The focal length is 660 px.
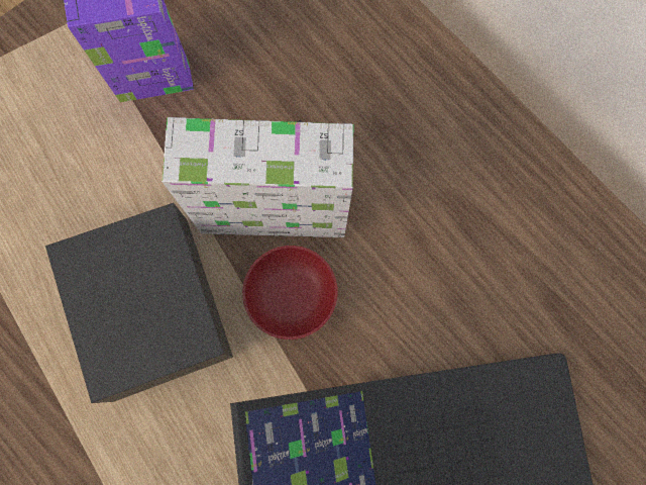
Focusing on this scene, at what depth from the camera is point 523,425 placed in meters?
0.72

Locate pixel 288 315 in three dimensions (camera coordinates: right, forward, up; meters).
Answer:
(-0.040, 0.757, -0.084)

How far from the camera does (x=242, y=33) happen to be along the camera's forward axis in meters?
0.84

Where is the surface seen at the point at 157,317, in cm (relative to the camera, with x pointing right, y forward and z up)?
(-16.8, 68.4, -7.7)

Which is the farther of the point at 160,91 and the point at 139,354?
the point at 160,91

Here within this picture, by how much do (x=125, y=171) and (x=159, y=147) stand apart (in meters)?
0.05

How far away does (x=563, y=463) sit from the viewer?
715 mm

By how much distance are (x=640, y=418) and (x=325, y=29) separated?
1.987 feet

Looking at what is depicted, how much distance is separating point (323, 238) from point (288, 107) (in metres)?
0.17

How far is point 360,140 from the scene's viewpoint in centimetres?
80.8

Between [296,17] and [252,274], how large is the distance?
0.34 m

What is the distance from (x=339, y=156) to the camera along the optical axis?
59.1cm

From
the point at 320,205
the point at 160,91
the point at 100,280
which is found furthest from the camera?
the point at 160,91

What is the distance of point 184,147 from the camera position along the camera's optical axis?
0.59 m

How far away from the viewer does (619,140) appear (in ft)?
2.72

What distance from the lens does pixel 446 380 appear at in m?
0.73

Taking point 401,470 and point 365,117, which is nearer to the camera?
point 401,470
